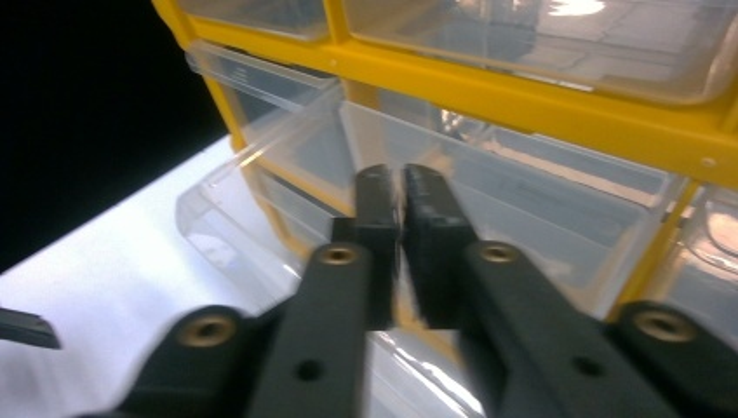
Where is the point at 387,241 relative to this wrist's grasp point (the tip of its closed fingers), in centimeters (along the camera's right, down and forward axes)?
(-0.5, 0.1, -2.9)

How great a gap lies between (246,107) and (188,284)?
0.653ft

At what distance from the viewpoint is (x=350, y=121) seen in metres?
0.160

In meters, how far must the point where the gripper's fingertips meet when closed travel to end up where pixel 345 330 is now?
0.058

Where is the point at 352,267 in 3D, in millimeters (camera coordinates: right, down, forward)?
(-3, 11, 73)

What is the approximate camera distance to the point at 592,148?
0.330 ft

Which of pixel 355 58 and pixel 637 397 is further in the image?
pixel 355 58

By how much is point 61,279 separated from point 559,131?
47.2 cm

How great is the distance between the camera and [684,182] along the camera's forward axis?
3.58 inches

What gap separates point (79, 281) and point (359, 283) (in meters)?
0.432

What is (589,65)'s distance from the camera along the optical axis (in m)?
0.097

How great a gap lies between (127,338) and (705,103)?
395 millimetres

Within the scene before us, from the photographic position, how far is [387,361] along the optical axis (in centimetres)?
26.4

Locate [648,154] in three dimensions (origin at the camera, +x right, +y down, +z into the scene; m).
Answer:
(0.068, -0.013, 0.091)

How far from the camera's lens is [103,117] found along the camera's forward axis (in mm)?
609

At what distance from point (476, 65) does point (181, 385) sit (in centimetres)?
11.3

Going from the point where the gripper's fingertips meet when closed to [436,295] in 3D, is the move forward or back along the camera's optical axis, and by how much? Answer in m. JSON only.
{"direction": "back", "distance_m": 0.027}

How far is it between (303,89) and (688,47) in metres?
0.129

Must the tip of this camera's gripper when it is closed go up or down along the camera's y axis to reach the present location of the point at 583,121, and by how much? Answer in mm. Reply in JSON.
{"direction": "up", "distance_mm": 29}

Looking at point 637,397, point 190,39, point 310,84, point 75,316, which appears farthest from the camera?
point 75,316

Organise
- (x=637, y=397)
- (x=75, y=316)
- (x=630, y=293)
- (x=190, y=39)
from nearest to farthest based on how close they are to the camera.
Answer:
(x=637, y=397) < (x=630, y=293) < (x=190, y=39) < (x=75, y=316)

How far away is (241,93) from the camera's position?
0.783 feet

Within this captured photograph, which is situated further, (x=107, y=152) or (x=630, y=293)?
(x=107, y=152)

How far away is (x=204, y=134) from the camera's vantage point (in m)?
0.743

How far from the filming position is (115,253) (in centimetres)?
40.1

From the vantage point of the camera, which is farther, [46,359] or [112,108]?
[112,108]

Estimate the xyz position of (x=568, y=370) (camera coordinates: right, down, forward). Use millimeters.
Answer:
(26, 21, 49)
